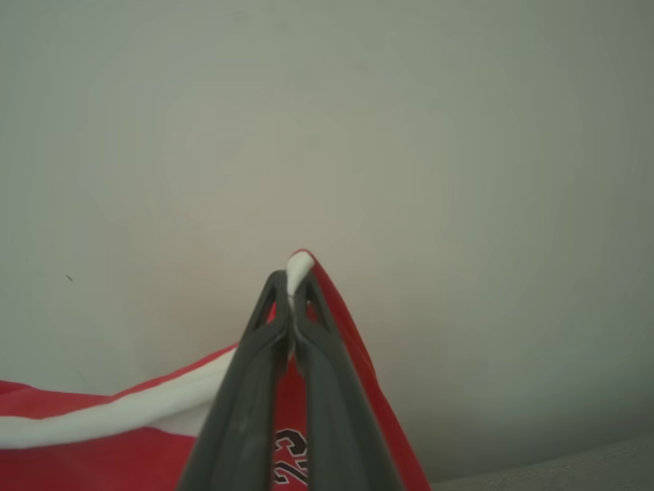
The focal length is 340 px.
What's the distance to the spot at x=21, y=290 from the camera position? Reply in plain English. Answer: Approximately 337 mm.
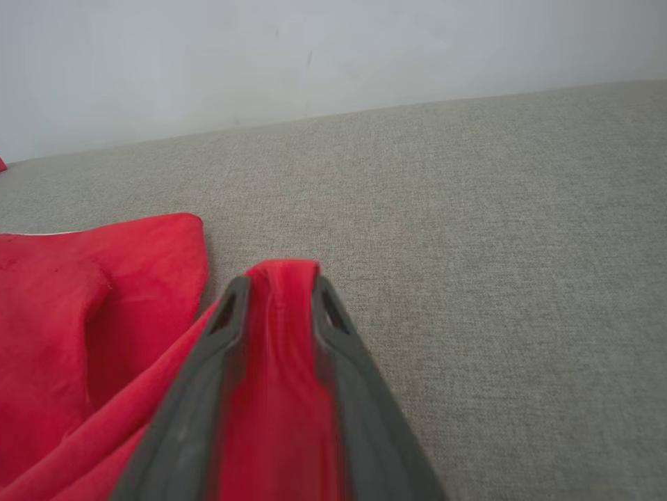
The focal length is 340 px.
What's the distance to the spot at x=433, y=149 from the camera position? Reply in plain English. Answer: Approximately 255 mm.
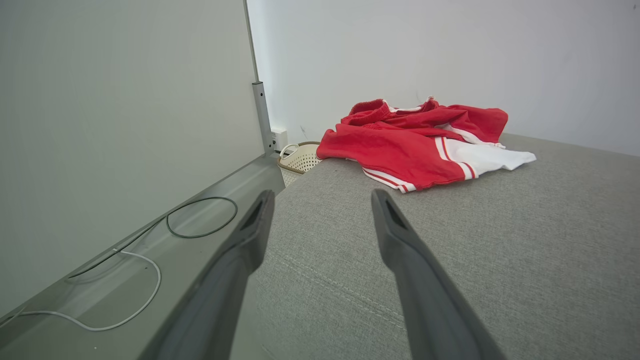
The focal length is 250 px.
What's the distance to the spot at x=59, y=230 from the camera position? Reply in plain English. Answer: Approximately 500 mm.
